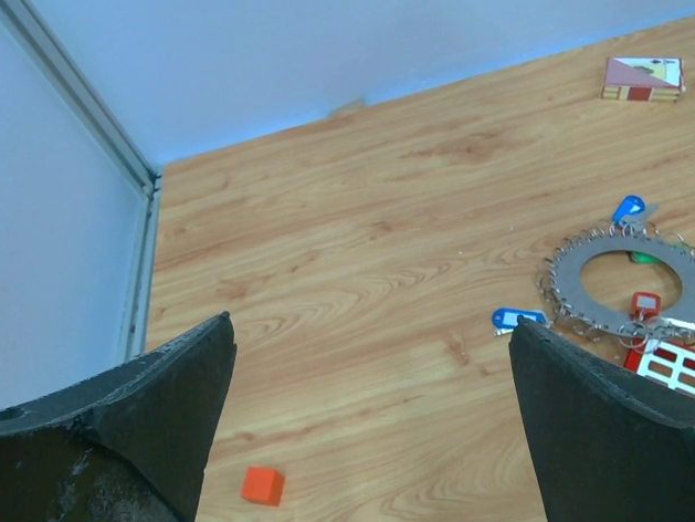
the small orange block camera distance (inches):
15
distance from camera to the blue-tagged key at (632, 205) (inches):
20
real distance the blue-tagged key at (632, 205) to the small orange block at (262, 491) (inches):
18
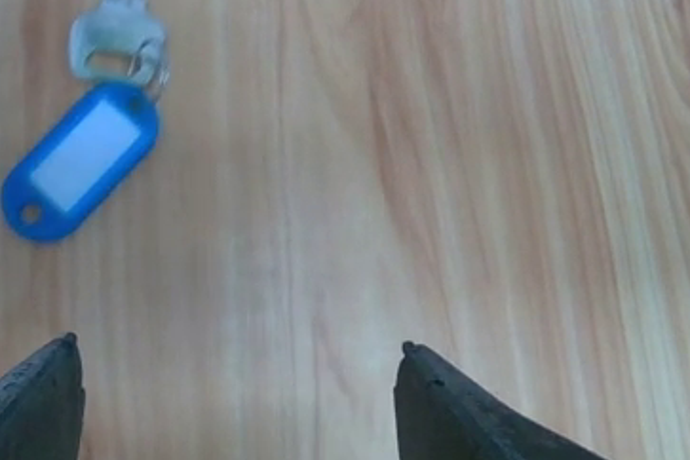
the small key at (116, 35) camera distance (inches):
9
distance from camera to the blue plastic tag (inches):
8
